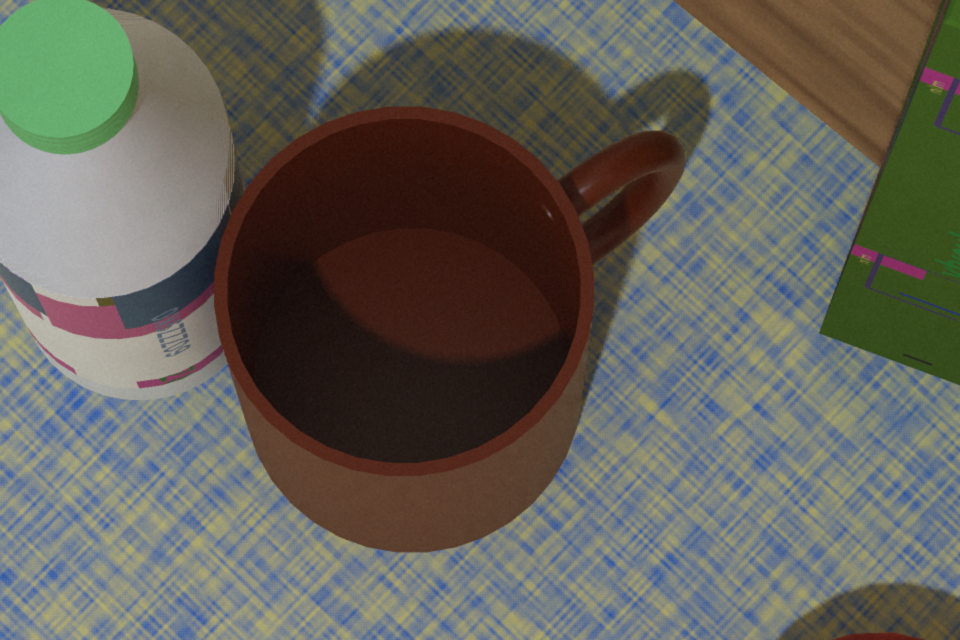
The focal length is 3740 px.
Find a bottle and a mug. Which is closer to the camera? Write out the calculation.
Bottle: pixel (113, 196), depth ≈ 79.1 cm
Mug: pixel (421, 316), depth ≈ 93.8 cm
Depths: 79.1 < 93.8
Answer: bottle
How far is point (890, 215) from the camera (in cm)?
81.8
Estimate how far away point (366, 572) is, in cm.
92.8
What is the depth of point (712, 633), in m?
0.92
